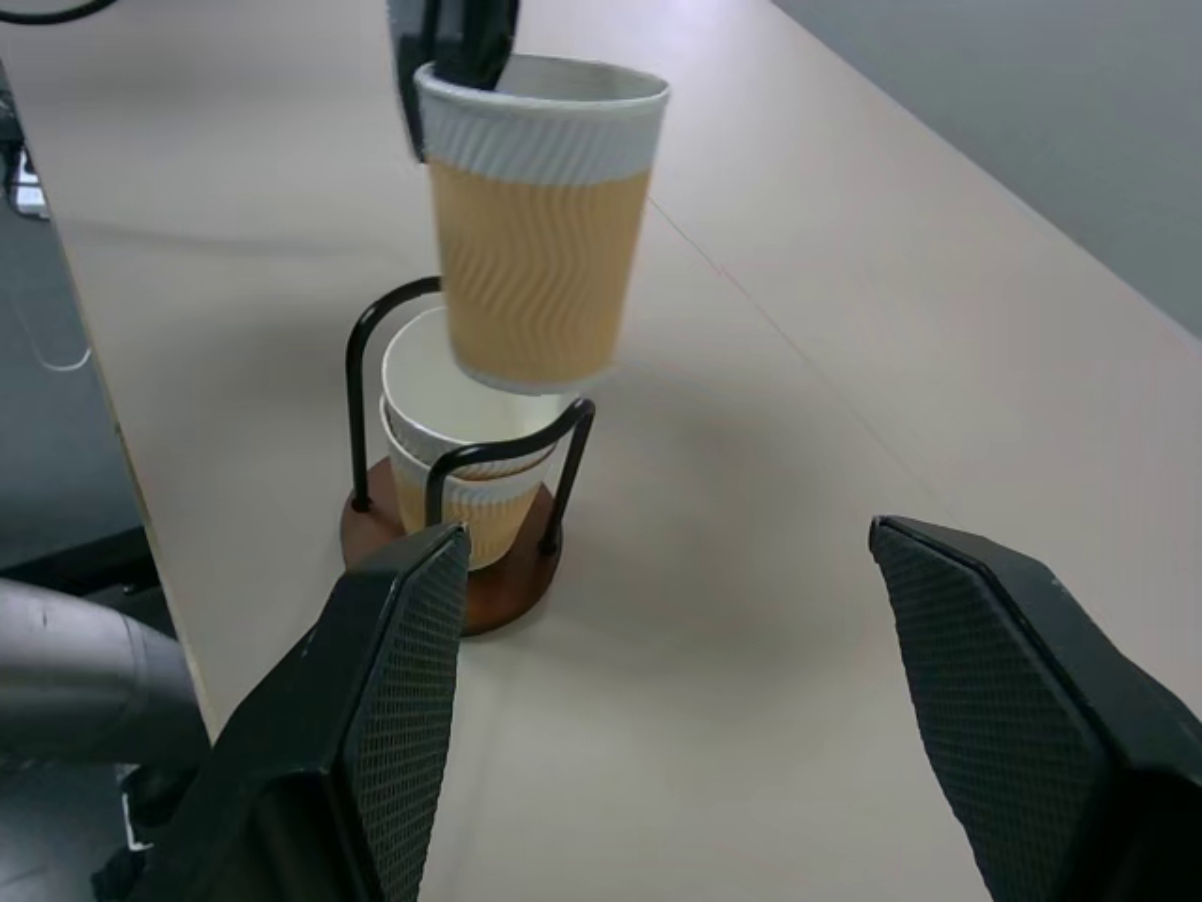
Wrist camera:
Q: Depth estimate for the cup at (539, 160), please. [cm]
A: 19.0 cm
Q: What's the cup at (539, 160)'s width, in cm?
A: 5.9 cm
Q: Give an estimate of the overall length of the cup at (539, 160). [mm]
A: 105 mm
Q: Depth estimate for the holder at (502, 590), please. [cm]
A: 34.7 cm
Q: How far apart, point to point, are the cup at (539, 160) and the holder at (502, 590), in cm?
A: 21.2 cm
